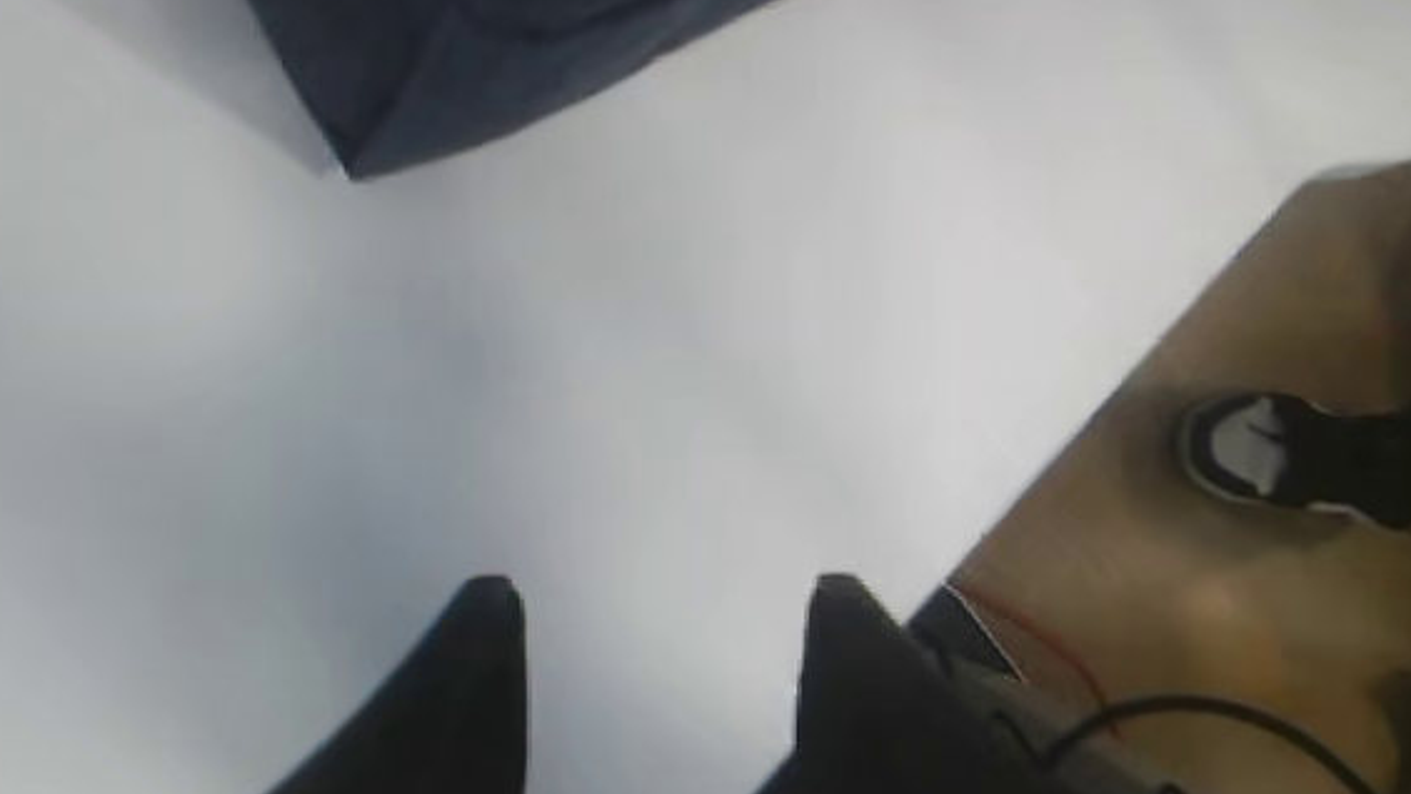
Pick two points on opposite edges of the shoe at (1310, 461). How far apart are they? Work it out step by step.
Actual size ≈ 10.2 cm
Opposite edges: (1302, 511), (1320, 407)
Size in pixels = √((1320 − 1302)² + (511 − 407)²) = 106 px
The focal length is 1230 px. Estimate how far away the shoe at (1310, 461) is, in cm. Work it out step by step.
Depth = focal length × actual size ÷ size in pixels = 1230 × 10.2 ÷ 106 = 118.4 cm
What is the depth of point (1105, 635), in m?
1.180
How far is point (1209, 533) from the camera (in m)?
1.233
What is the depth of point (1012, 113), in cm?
32.8
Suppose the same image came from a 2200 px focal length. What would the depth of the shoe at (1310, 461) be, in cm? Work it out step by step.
Depth = focal length × actual size ÷ size in pixels = 2200 × 10.2 ÷ 106 = 211.7 cm
